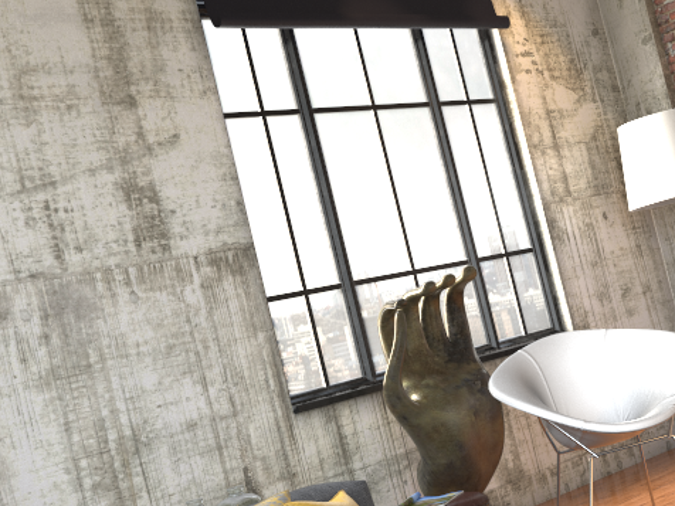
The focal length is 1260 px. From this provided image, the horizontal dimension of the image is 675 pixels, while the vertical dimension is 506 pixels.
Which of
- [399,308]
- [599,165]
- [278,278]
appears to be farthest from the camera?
[599,165]

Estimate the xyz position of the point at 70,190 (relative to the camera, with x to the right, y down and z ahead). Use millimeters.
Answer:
(-1282, -298, 6038)

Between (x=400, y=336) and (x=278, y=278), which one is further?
(x=278, y=278)

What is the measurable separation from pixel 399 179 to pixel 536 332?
145 cm

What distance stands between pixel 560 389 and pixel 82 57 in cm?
290

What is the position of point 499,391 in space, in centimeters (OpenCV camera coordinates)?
(77, 66, 592)

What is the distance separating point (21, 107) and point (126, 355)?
1.28 meters

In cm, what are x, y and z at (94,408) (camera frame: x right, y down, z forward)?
(-114, 73, 586)

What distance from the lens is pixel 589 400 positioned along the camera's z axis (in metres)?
6.32

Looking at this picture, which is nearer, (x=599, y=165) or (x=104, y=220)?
(x=104, y=220)

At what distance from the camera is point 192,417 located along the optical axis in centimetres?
621

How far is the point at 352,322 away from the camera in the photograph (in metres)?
7.18

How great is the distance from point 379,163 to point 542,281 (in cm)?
154

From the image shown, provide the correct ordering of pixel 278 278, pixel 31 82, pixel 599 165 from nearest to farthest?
pixel 31 82 < pixel 278 278 < pixel 599 165

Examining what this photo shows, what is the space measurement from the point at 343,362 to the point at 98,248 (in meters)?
1.69

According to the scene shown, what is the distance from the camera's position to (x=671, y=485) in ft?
23.9

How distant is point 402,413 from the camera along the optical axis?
21.1 feet

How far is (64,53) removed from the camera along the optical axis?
6188mm

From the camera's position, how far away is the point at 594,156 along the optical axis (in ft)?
29.3

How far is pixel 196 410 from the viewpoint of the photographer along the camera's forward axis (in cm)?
624

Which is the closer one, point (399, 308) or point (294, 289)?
point (399, 308)

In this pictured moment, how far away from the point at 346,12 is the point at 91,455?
10.4 feet

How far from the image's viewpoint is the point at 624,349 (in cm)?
632
